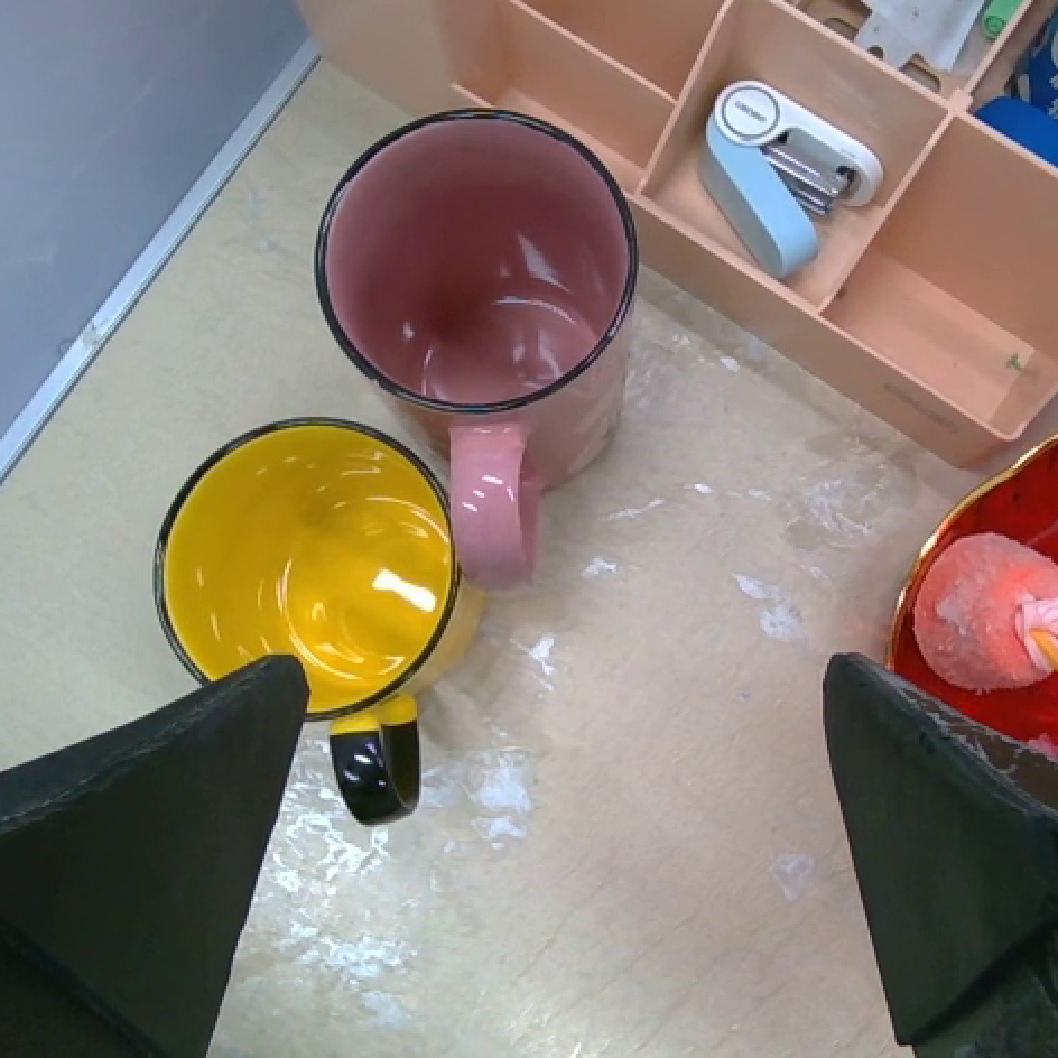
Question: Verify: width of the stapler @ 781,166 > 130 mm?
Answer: No

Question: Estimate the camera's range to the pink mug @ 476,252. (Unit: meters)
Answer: 0.298 m.

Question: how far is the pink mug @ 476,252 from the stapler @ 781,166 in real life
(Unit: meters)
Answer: They're about 0.115 m apart.

